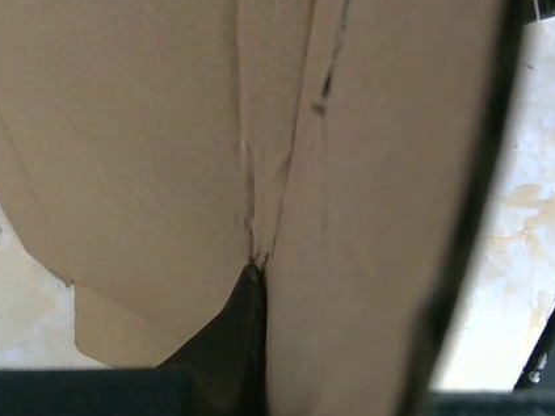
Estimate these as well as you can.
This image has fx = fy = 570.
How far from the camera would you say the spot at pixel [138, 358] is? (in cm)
24.1
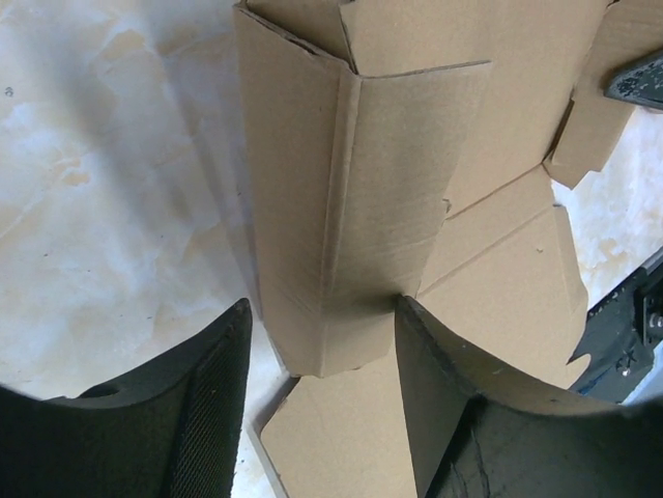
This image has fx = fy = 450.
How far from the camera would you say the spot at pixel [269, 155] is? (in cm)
11.5
